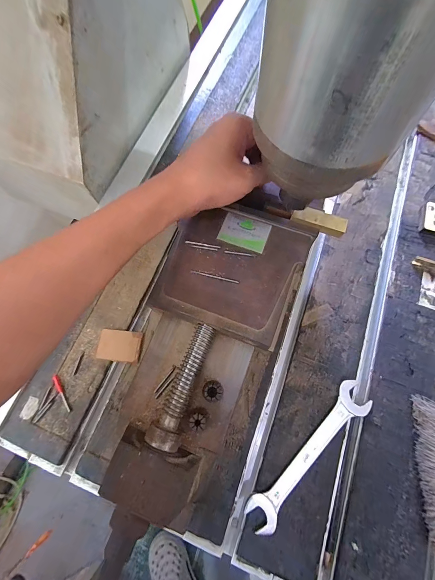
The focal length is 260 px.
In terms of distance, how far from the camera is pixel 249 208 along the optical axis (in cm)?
28.8

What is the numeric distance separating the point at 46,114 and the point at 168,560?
1183 mm

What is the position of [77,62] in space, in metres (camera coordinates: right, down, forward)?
(-0.170, -0.276, 0.319)

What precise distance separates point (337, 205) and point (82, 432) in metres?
0.475

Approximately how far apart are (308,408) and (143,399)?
0.635 feet

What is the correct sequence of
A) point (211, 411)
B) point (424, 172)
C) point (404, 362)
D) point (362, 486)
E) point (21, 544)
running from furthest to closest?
1. point (21, 544)
2. point (424, 172)
3. point (404, 362)
4. point (362, 486)
5. point (211, 411)

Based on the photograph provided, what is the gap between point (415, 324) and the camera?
345 millimetres

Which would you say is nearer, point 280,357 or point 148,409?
point 148,409

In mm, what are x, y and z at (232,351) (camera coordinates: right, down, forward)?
(16, 65, 277)

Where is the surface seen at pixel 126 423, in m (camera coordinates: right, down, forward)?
(-0.091, 0.132, 0.260)

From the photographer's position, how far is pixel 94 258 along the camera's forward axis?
19.2cm

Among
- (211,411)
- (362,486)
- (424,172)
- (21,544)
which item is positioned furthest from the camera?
(21,544)

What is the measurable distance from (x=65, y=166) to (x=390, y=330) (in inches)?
20.25

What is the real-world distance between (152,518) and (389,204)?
1.632ft

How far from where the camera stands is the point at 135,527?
8.46 inches

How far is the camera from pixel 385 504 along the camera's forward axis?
11.23 inches

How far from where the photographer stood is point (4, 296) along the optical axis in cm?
17.0

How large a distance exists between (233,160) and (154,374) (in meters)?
0.218

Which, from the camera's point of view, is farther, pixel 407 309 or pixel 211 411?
pixel 407 309

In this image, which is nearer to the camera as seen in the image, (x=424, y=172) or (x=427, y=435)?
(x=427, y=435)

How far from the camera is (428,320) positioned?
1.142ft

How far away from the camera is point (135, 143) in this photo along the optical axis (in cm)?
46.6

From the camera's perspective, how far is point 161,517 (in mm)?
225
